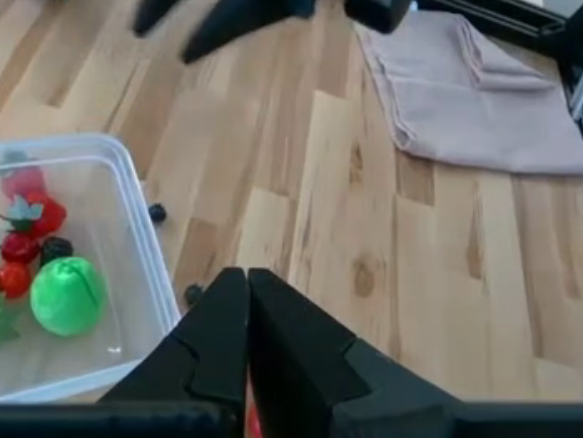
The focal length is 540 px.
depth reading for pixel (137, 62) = 20.0 inches.
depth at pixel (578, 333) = 21.4 inches.
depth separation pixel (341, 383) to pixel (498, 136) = 23.1 inches.
